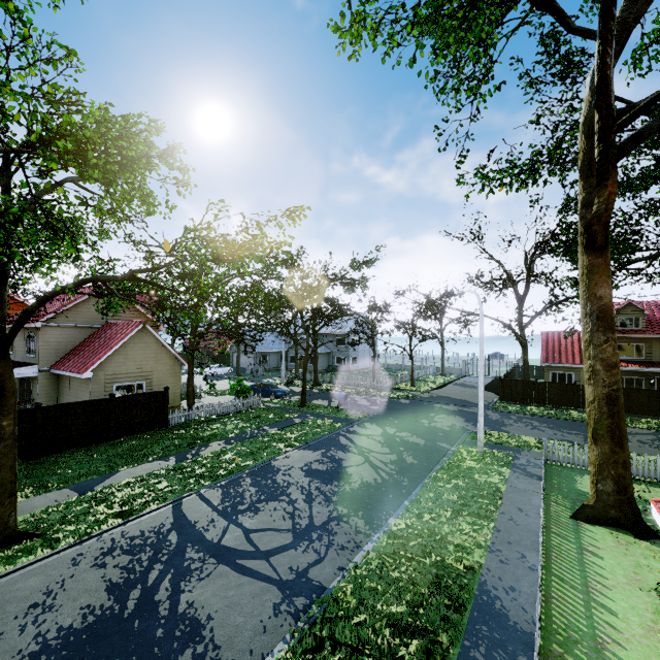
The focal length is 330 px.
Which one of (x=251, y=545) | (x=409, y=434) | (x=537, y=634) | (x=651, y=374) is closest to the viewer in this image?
(x=537, y=634)

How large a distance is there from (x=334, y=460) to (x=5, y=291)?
1364 centimetres

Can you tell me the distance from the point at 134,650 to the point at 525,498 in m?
12.4

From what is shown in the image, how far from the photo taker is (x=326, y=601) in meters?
7.39

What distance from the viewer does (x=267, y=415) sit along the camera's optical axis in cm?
2417

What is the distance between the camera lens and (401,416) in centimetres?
2503

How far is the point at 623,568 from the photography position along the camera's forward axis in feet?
27.4

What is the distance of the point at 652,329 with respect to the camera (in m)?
29.3

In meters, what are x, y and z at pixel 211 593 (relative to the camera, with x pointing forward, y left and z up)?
(7.63, 2.73, -6.09)

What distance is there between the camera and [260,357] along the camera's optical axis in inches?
2050

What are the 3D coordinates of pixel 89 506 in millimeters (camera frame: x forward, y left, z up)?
(11195, 8169, -6000)

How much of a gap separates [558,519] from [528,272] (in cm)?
2596

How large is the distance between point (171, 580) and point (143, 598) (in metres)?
0.67

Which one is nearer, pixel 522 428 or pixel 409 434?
pixel 409 434

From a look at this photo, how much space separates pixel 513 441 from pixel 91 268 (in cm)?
2109

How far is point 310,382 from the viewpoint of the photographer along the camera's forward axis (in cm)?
4203

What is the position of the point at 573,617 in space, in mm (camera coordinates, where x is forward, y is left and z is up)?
(6945, -5133, -6045)

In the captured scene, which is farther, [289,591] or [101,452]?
[101,452]

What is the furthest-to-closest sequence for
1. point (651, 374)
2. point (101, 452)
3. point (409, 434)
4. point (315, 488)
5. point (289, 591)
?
point (651, 374)
point (409, 434)
point (101, 452)
point (315, 488)
point (289, 591)

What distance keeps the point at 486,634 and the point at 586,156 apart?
14381mm

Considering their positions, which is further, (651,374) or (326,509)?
(651,374)

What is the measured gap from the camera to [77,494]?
11969 mm

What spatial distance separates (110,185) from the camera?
29.4 ft
